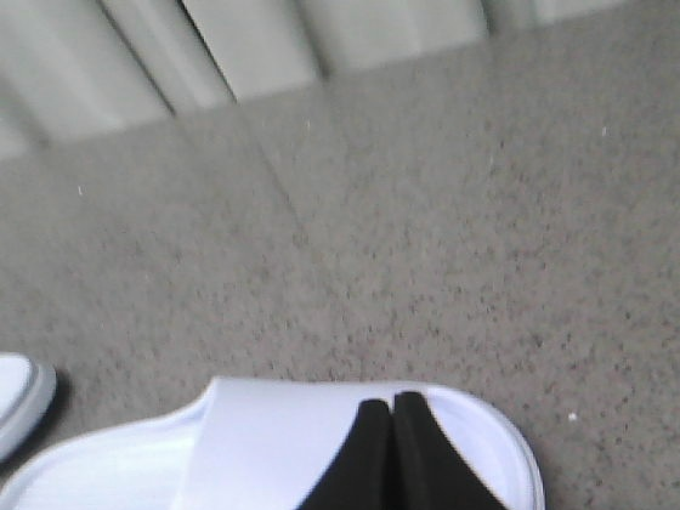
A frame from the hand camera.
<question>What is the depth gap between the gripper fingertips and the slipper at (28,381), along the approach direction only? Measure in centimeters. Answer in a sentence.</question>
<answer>Along the gripper's pointing direction, the slipper at (28,381) lies ahead of the fingertips by 17.5 cm.</answer>
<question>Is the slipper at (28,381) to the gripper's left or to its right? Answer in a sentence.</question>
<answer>To bring the tool in line with the slipper at (28,381), nudge it left.</answer>
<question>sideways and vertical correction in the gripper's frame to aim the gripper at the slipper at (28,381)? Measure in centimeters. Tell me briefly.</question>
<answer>Move the gripper 18.6 cm left and 8.8 cm down.</answer>
